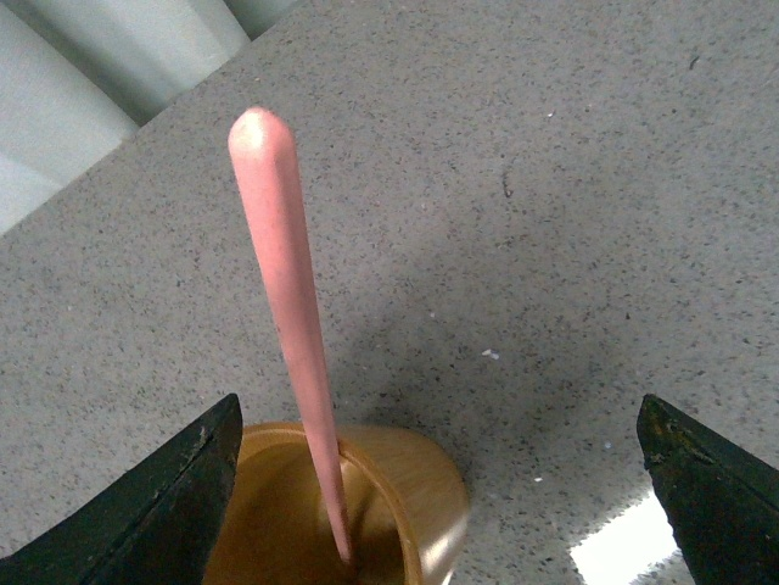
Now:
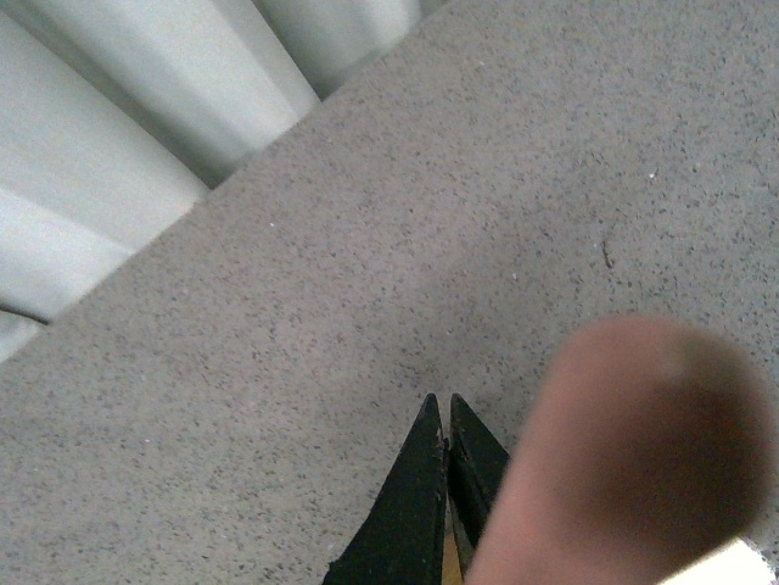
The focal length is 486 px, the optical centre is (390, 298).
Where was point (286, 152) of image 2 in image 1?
[215, 91]
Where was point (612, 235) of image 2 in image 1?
[512, 168]
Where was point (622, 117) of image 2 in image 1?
[527, 61]
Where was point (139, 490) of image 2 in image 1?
[64, 413]
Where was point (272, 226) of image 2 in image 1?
[199, 161]
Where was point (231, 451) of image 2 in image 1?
[155, 373]
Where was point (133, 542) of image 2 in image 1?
[57, 461]
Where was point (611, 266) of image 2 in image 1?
[509, 196]
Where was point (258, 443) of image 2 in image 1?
[181, 364]
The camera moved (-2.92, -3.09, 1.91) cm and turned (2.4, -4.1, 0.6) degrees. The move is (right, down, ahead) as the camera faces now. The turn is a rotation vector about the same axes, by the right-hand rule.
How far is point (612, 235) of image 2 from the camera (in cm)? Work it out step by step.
In image 1: (512, 168)
Lens distortion: small
Without the rotation = (512, 168) rotated by (-2.4, 4.1, -0.6) degrees = (547, 186)
Parallax in x = 547 - 612 = -65 px
Pixels from centre = 547 - 390 = 157 px
Depth = (focal length * move right - pixels from centre * move ahead) / parallax = (486 * (-2.92) - 157 * 1.91) / (-65) = (-1419.12 - 299.87) / (-65) = -1718.99 / (-65) = 26.4 cm
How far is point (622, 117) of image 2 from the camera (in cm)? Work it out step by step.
In image 1: (527, 61)
Lens distortion: small
Without the rotation = (527, 61) rotated by (-2.4, 4.1, -0.6) degrees = (560, 79)
Parallax in x = 560 - 622 = -62 px
Pixels from centre = 560 - 390 = 170 px
Depth = (focal length * move right - pixels from centre * move ahead) / parallax = (486 * (-2.92) - 170 * 1.91) / (-62) = (-1419.12 - 324.7) / (-62) = -1743.82 / (-62) = 28.1 cm
